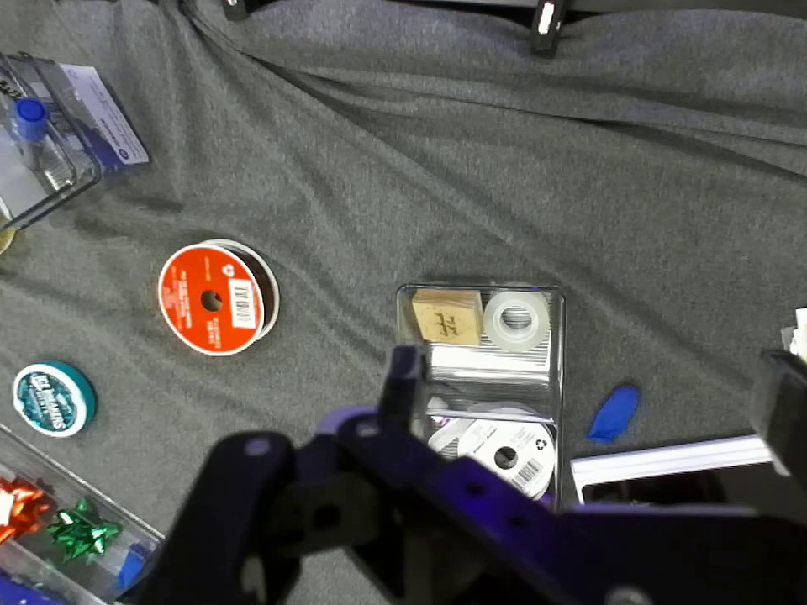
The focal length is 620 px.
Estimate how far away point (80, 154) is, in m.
0.492
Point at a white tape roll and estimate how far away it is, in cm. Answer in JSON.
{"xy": [515, 339], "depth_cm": 51.1}
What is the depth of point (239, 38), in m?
0.484
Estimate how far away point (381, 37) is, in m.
0.464
